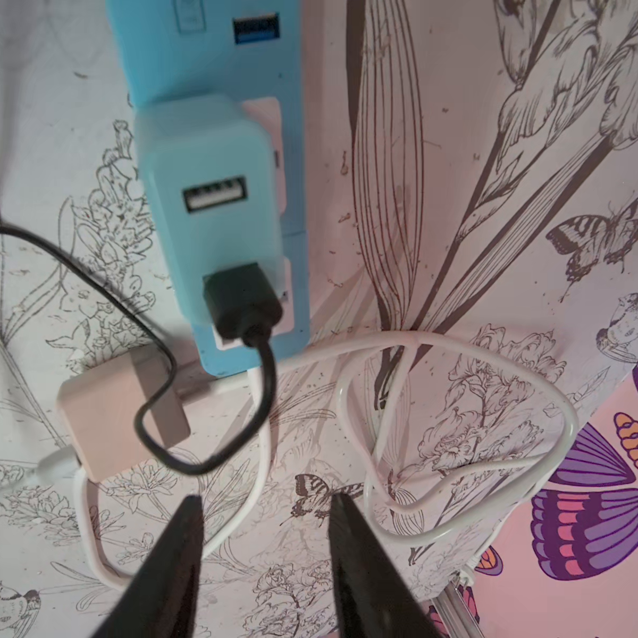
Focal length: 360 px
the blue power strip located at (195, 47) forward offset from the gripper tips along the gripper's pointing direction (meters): 0.05
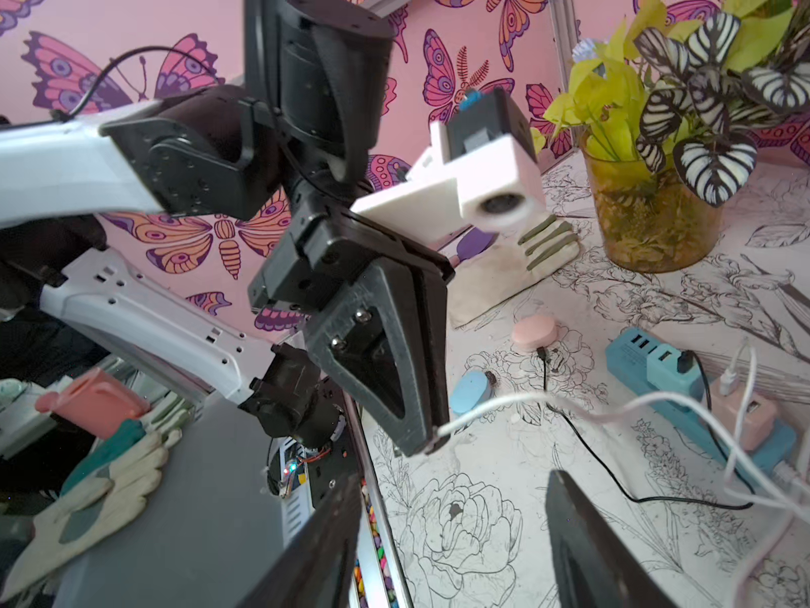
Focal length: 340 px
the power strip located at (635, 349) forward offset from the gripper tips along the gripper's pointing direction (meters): 0.25
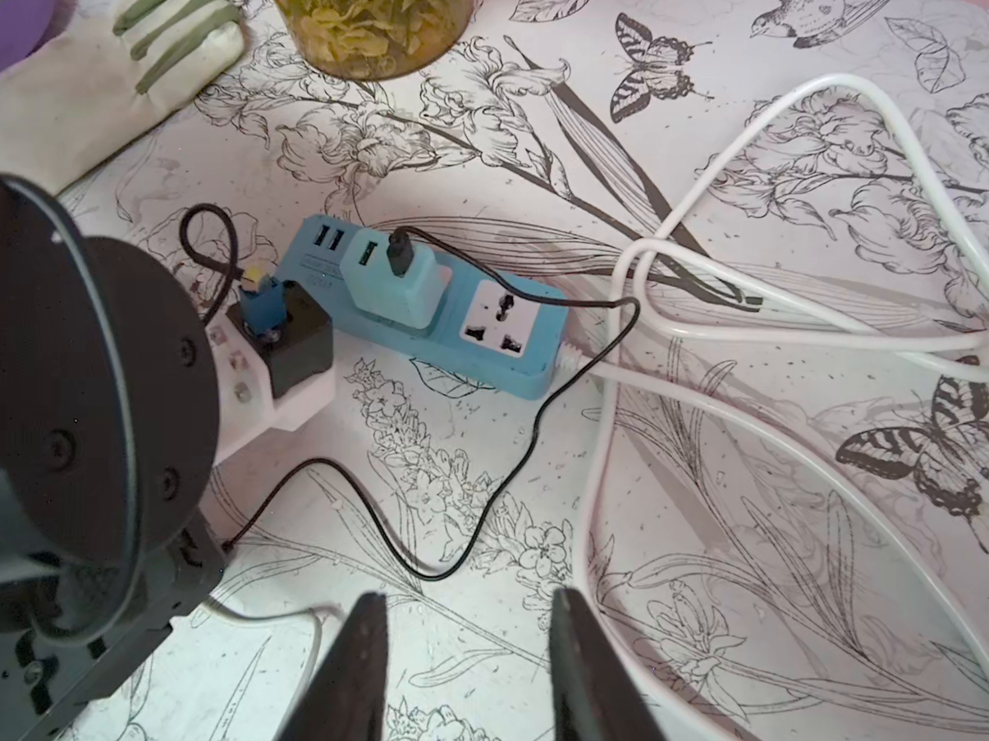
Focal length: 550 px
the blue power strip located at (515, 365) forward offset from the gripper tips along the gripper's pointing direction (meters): 0.17
